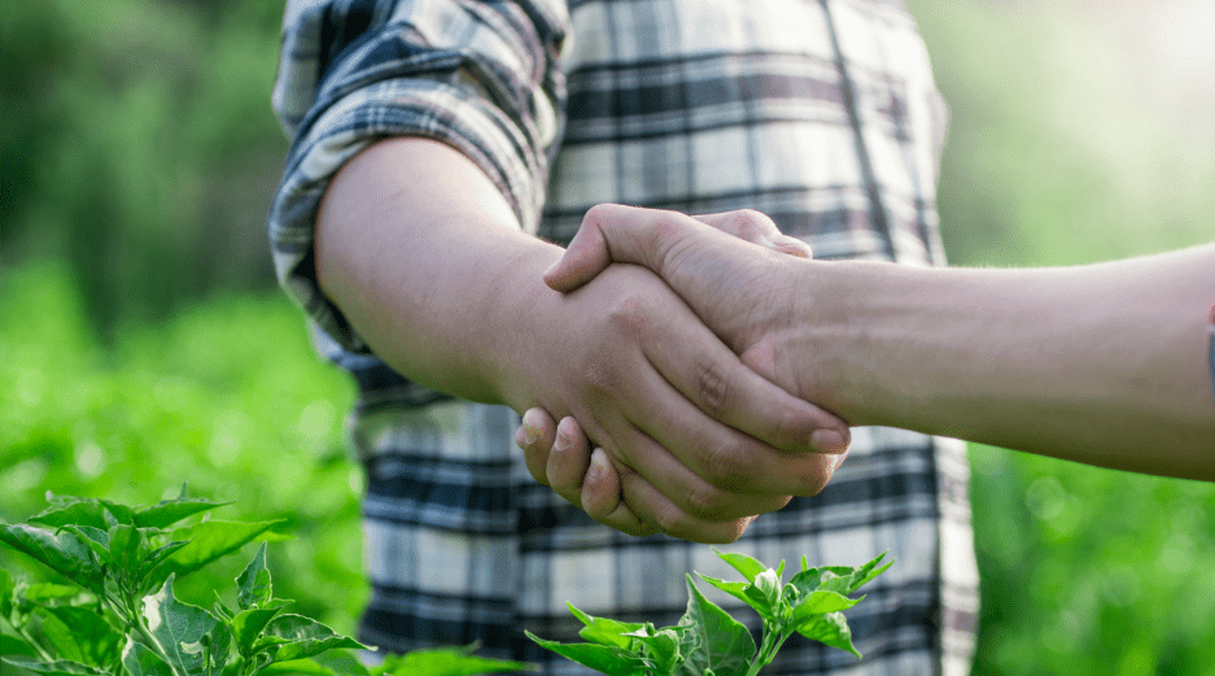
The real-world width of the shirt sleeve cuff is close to 115 millimetres.
